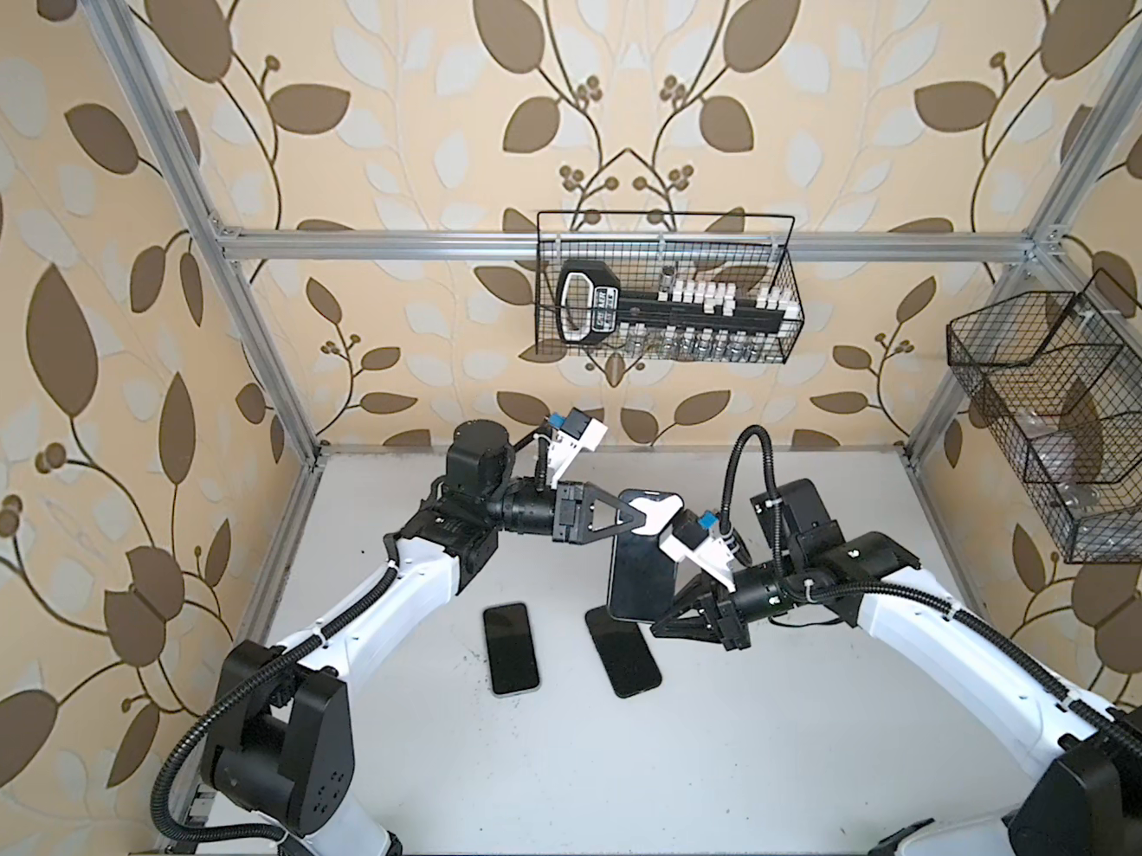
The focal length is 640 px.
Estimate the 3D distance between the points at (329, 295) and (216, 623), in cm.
54.3
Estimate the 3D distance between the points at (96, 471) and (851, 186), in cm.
102.7
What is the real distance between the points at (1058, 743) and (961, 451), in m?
0.846
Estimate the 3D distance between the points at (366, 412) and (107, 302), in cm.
48.0
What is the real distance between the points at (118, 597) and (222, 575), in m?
0.231
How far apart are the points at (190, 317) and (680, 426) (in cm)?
82.1
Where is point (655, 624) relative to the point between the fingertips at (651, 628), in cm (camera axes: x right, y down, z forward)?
0.3, -0.7, -1.4
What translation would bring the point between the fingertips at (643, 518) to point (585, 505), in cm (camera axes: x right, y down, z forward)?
-6.5, -1.5, -2.1
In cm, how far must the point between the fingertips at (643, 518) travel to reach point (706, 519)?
7.4
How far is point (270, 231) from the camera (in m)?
0.930
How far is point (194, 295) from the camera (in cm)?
93.0
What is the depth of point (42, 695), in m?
0.662
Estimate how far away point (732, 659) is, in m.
0.950
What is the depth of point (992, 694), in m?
0.471
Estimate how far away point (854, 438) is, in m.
1.239
